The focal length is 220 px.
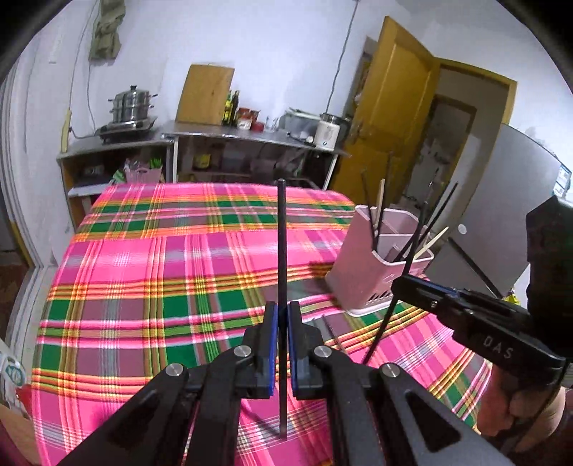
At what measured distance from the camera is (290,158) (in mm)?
1587

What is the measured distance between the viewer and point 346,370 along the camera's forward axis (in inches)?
2.68

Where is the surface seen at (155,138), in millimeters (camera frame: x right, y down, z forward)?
(-666, -580, 890)

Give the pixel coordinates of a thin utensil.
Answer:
(386, 318)

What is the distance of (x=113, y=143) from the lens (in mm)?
773

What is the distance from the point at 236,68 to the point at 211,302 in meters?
1.584

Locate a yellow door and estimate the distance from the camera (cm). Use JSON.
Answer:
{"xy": [387, 118], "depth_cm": 135.7}

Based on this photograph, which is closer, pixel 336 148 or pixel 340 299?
pixel 340 299

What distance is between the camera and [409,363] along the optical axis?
269 mm

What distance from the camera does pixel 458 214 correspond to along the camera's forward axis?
2.209 metres

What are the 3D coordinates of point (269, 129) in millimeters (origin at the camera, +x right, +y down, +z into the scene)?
(-106, -896, 1452)

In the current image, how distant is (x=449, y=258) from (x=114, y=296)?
1394 mm

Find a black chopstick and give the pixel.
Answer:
(282,233)

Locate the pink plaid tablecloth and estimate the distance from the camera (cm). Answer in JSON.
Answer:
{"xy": [161, 269], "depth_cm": 29.9}

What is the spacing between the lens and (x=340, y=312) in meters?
0.325

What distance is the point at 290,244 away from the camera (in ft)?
1.406

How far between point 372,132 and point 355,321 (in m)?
1.585

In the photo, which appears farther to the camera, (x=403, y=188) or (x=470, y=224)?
(x=403, y=188)

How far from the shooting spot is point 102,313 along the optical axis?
0.689ft

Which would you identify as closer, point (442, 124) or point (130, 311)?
point (130, 311)

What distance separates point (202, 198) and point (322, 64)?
1.610 meters
